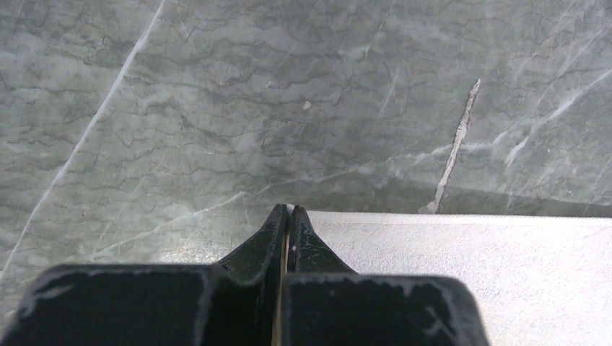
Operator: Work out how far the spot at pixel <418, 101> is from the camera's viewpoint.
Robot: The spot at pixel <418, 101> sits 18.1 cm from the camera.
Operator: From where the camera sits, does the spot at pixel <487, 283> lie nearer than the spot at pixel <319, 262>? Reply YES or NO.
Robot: NO
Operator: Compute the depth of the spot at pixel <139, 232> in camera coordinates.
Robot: Measured from the camera, the spot at pixel <139, 232> is 17.6 cm away.
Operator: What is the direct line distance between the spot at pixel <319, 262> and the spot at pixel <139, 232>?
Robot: The actual distance between the spot at pixel <319, 262> and the spot at pixel <139, 232> is close to 13.6 cm.
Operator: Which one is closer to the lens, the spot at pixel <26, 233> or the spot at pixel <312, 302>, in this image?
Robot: Of the spot at pixel <26, 233> and the spot at pixel <312, 302>, the camera is closer to the spot at pixel <312, 302>.
